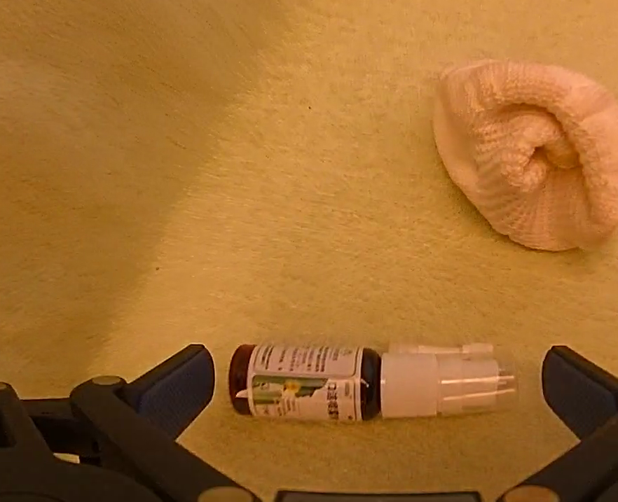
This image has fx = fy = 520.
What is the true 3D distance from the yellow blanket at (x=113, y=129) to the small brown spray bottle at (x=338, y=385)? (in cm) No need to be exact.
about 13 cm
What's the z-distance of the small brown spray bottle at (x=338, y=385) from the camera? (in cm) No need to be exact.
about 15 cm
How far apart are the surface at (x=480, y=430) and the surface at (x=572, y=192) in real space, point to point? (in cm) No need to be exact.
about 9 cm
